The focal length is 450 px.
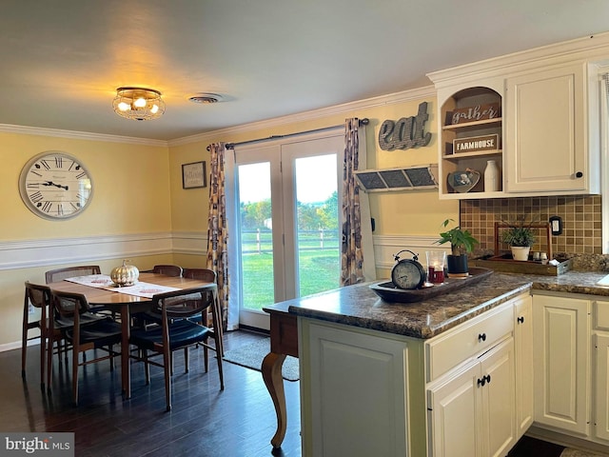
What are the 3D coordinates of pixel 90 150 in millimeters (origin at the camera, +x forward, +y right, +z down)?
(5094, -2421, -879)

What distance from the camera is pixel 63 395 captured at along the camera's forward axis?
11.0 feet

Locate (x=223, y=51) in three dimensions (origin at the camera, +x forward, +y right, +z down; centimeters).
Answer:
(259, -47, -102)

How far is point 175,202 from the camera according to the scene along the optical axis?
19.1ft

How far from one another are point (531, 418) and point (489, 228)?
4.19ft

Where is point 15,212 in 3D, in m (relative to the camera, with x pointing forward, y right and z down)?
(4.57, -2.94, -0.16)

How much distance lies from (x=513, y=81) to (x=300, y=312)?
2.01 meters

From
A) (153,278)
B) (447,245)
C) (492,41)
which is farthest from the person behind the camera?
(153,278)

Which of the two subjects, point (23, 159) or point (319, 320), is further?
point (23, 159)

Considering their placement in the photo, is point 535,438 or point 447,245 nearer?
point 535,438

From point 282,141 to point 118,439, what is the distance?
300 cm

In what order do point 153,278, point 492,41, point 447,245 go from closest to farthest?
point 492,41 → point 447,245 → point 153,278

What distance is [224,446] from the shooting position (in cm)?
259

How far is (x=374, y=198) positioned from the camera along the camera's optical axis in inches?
153

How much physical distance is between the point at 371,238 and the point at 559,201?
1451 millimetres

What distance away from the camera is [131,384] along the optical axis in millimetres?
3543

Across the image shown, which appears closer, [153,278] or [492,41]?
[492,41]

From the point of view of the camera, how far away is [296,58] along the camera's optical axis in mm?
2744

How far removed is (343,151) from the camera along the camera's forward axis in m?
4.05

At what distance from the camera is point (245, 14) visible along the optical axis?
6.93 ft

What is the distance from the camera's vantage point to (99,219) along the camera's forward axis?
5.21 metres

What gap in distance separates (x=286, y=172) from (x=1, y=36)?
270 centimetres

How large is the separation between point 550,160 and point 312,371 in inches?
75.2
